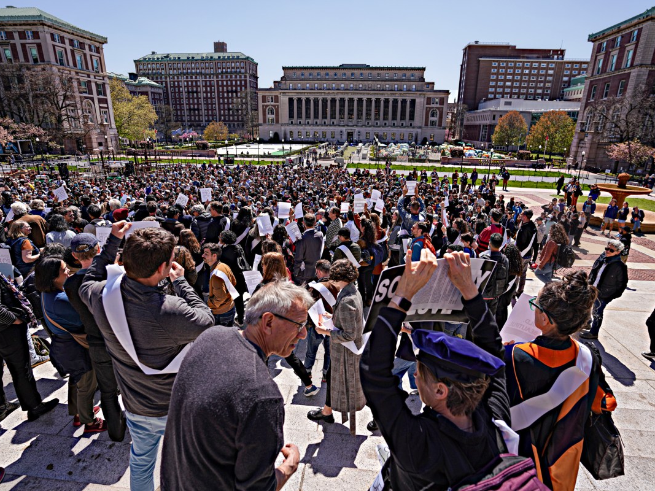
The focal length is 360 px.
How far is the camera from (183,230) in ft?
20.8

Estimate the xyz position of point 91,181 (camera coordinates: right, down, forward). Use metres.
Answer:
(-15.49, -4.22, 24.09)

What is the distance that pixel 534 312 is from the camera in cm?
262

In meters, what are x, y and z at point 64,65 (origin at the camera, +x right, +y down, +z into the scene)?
(-45.87, -31.36, 64.14)

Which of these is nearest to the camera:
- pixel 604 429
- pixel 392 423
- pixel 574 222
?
pixel 392 423

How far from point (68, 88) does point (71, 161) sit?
19728mm

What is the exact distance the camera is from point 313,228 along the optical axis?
23.7ft

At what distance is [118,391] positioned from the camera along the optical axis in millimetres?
4499

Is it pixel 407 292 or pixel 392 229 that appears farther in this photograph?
pixel 392 229

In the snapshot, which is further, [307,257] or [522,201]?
[522,201]

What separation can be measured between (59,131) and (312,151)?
39.3 meters

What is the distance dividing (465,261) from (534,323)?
47.5 inches

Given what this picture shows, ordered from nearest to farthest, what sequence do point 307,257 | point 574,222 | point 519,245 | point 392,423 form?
point 392,423
point 307,257
point 519,245
point 574,222

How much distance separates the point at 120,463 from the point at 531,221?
9.63 metres

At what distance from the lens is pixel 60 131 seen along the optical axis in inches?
2251

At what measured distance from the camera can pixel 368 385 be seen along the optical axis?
5.67 feet

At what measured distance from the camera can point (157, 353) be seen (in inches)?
104

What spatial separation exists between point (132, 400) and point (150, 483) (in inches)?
31.0

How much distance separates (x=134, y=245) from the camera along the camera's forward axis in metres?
2.51

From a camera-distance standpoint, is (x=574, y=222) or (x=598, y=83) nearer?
(x=574, y=222)

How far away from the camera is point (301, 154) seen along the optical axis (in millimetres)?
55576

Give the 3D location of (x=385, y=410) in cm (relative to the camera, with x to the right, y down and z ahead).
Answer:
(28, 78, 167)

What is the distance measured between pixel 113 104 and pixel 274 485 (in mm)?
92484
